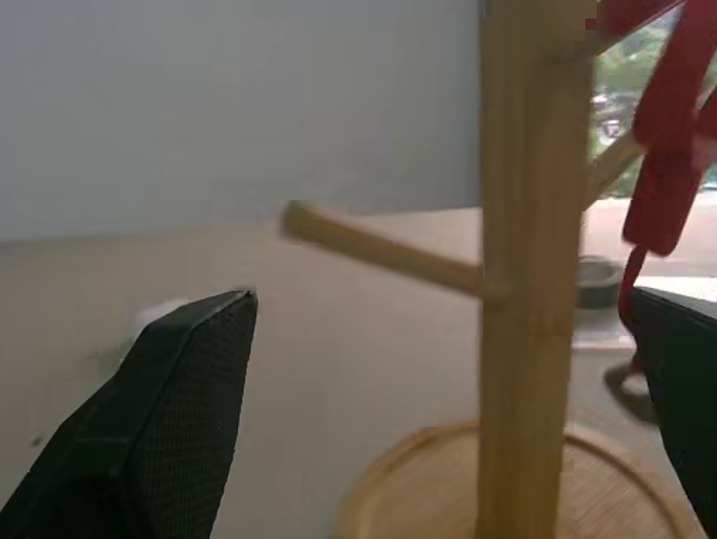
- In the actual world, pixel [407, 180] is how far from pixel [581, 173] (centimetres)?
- 65.0 centimetres.
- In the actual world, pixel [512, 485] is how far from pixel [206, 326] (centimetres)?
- 16.0 centimetres.
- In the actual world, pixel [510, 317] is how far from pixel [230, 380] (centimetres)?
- 11.1 centimetres.
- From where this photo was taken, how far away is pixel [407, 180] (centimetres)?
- 79.4 centimetres.
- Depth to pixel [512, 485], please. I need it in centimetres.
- 20.0 centimetres.
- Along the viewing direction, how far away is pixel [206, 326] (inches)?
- 3.2 inches.
